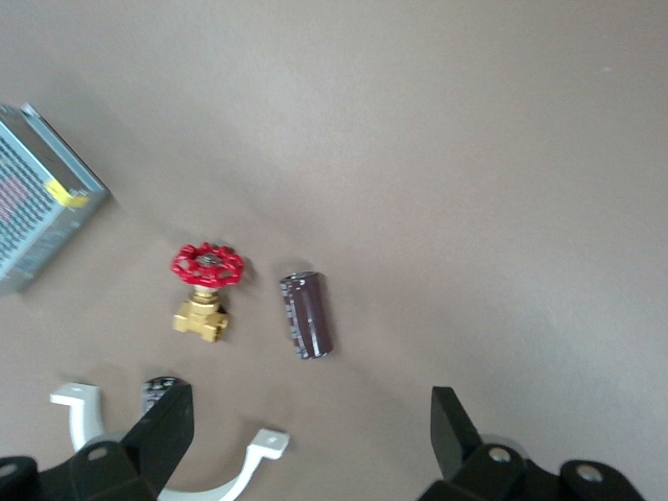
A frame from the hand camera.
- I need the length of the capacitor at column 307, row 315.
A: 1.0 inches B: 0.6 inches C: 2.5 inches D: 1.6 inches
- C
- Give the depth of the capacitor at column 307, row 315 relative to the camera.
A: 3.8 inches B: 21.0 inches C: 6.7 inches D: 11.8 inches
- D
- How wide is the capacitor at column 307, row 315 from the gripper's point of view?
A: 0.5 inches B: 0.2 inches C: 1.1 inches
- C
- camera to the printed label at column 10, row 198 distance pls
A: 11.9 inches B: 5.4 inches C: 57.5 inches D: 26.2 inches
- A
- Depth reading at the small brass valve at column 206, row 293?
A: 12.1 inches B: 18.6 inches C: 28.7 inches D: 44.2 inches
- A
